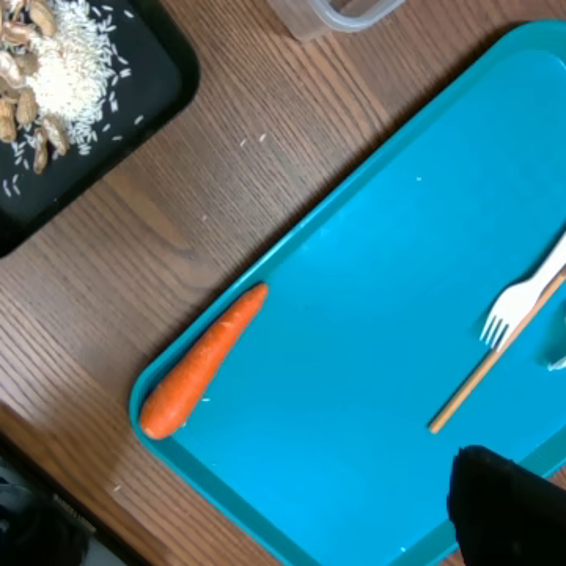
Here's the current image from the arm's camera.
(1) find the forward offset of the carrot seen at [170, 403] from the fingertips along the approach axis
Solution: 21.5 cm.
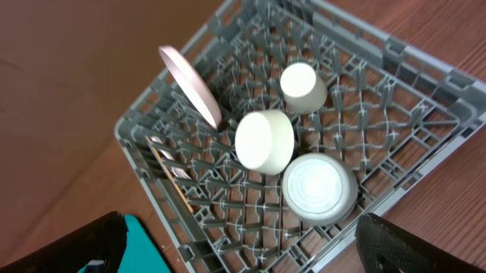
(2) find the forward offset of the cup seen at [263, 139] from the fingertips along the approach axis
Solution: 28.7 cm.
